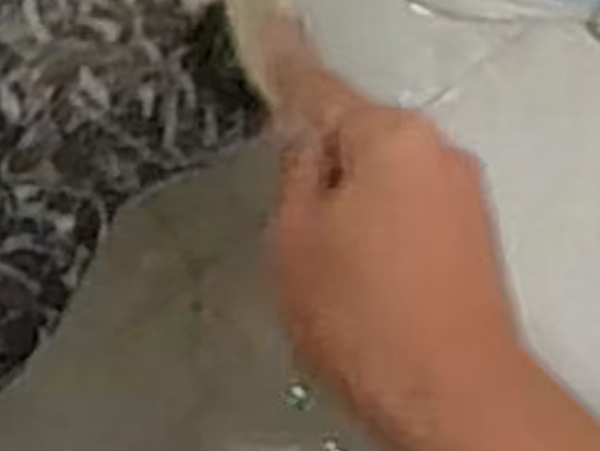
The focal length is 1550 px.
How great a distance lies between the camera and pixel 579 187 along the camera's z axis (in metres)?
0.840

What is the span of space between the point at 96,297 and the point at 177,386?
0.063 m

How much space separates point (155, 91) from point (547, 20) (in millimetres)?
354

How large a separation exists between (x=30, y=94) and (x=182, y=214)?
0.992ft

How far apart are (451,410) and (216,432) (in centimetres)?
38.8

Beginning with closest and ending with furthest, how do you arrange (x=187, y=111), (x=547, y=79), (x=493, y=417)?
(x=493, y=417), (x=187, y=111), (x=547, y=79)

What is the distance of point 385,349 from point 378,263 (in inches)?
1.17

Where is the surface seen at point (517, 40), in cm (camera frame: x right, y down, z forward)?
(12.0, -10.2, 84.8)

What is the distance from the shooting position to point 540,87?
84.3 cm

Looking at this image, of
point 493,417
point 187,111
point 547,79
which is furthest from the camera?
point 547,79

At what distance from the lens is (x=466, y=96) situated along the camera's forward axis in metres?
0.838

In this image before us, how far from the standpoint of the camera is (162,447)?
820 millimetres

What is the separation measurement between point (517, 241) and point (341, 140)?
0.343 metres

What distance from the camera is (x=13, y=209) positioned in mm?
497

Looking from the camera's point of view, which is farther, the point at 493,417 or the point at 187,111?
the point at 187,111

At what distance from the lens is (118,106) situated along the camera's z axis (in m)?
0.538

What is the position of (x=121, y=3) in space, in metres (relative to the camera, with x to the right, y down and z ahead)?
(-0.065, -0.080, 0.559)

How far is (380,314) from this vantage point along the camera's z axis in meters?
0.467

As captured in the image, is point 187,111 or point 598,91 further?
point 598,91

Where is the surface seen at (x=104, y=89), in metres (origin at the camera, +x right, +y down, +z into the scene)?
(-0.068, -0.047, 0.536)

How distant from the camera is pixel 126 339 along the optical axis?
81.7cm

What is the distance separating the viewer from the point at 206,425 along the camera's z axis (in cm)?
82.0
